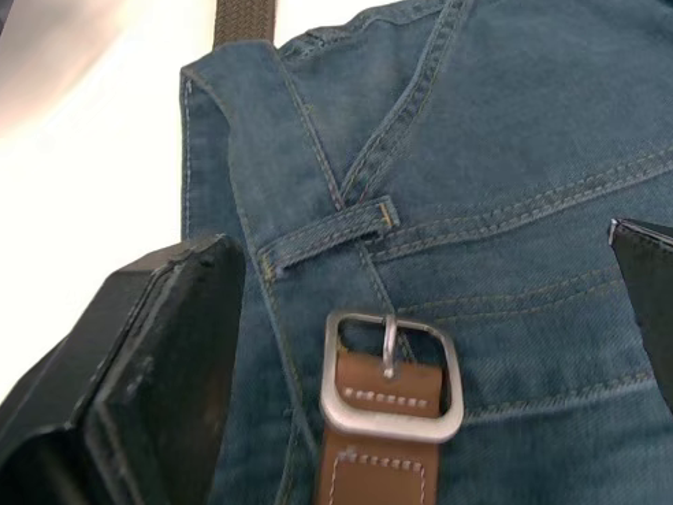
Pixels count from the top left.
**Question:** To pick up the silver buckle at x=349, y=419, how wide is it across?
**Answer:** 39mm

